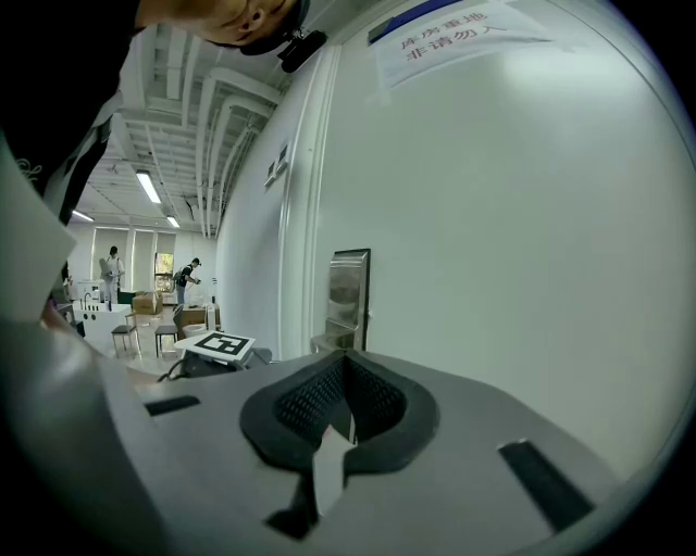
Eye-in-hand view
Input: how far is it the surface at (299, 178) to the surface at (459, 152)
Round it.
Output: 32 centimetres
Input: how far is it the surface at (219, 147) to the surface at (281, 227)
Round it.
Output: 163 centimetres
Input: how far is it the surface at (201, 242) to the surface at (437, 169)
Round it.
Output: 466 centimetres
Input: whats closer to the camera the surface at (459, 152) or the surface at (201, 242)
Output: the surface at (459, 152)
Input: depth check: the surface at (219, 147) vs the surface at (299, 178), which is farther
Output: the surface at (219, 147)
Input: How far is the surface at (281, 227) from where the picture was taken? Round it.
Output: 36 centimetres
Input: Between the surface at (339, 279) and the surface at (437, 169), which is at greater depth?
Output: the surface at (339, 279)
